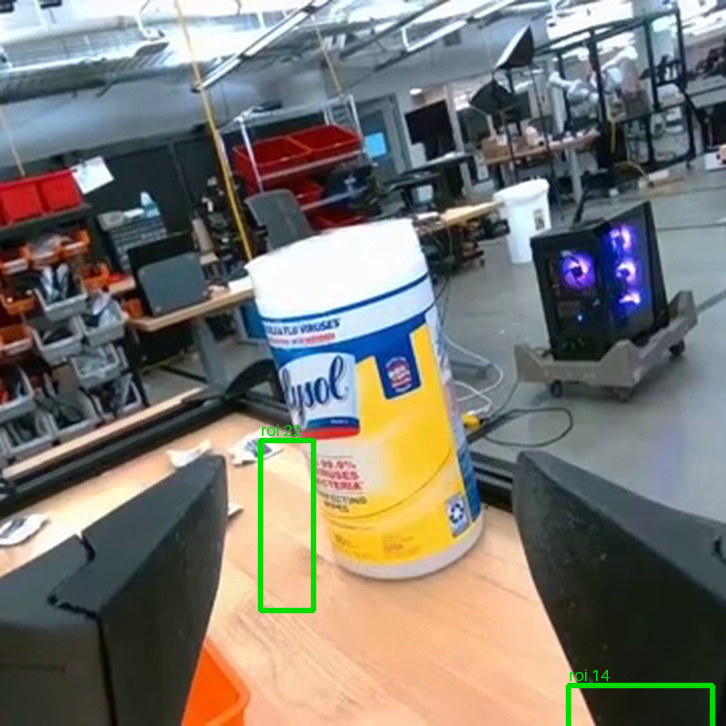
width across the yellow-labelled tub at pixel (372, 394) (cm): 9.8
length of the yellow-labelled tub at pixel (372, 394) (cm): 21.7
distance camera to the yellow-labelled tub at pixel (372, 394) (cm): 36.7
